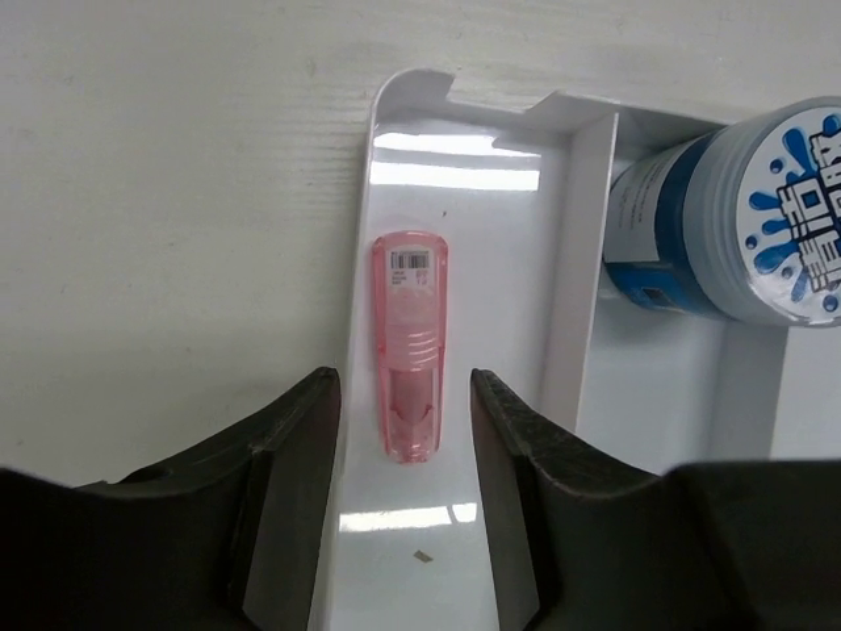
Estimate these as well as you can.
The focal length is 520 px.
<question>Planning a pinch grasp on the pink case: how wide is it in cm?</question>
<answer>2.5 centimeters</answer>
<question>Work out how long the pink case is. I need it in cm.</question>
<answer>8.5 centimeters</answer>
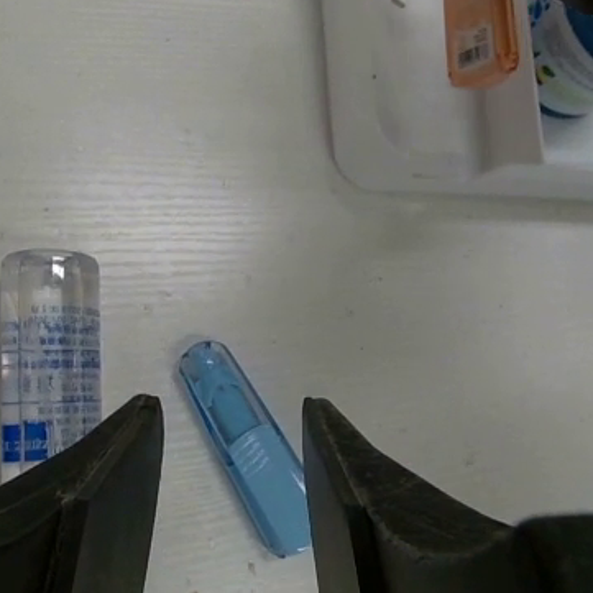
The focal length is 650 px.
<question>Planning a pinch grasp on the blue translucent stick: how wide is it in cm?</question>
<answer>2.4 centimeters</answer>
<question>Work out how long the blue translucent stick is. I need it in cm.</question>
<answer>8.6 centimeters</answer>
